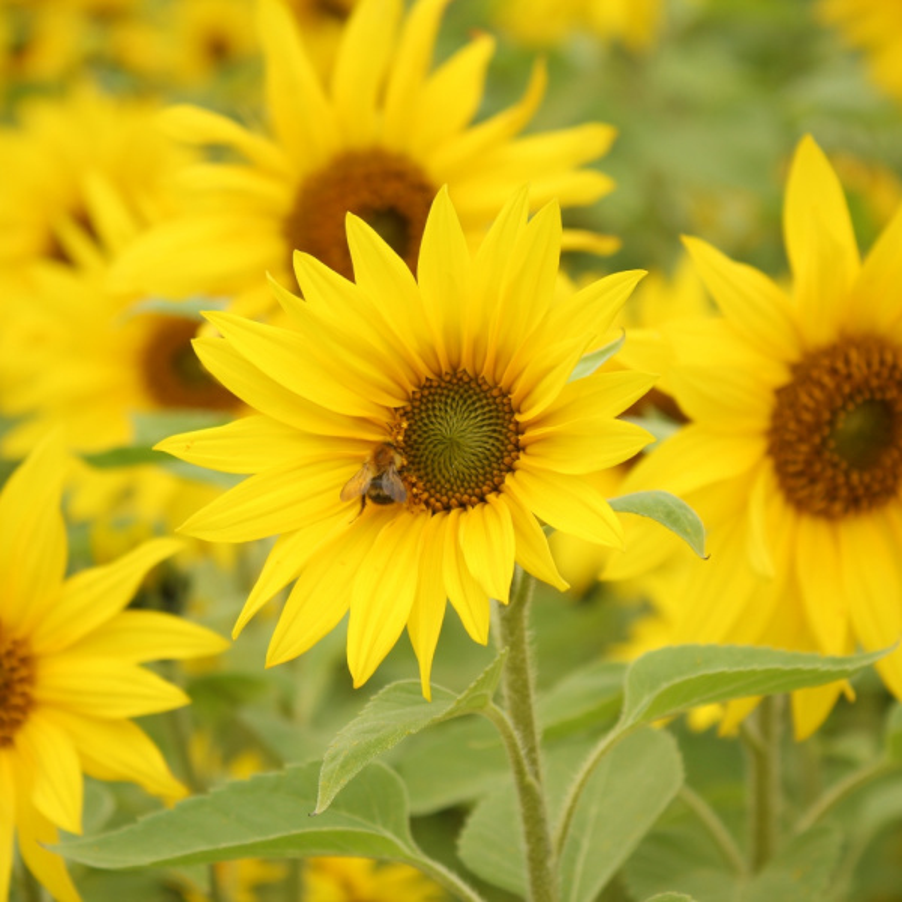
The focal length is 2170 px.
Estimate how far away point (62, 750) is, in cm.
62.8
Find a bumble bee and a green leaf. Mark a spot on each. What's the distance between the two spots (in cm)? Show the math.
Bumble bee: pixel (378, 478), depth ≈ 57.5 cm
Green leaf: pixel (262, 824), depth ≈ 57.8 cm
Difference in the image plane ≈ 9.7 cm
Depth difference = 57.8 - 57.5 = 0.3 cm
Total distance = sqrt(difference in the image plane^2 + depth difference^2) = sqrt(9.7^2 + 0.3^2) = 9.7 cm
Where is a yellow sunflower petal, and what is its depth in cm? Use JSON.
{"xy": [256, 445], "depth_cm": 57.3}
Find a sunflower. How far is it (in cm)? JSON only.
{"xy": [414, 433], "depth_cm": 59.4}
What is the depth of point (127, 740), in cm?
64.4
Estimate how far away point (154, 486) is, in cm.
97.1
